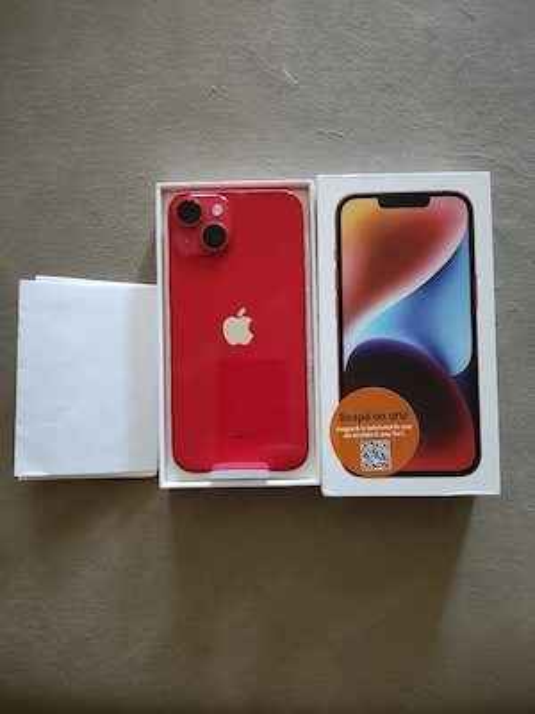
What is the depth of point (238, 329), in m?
0.27
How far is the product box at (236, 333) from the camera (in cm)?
27.9
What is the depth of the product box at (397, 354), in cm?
27.3
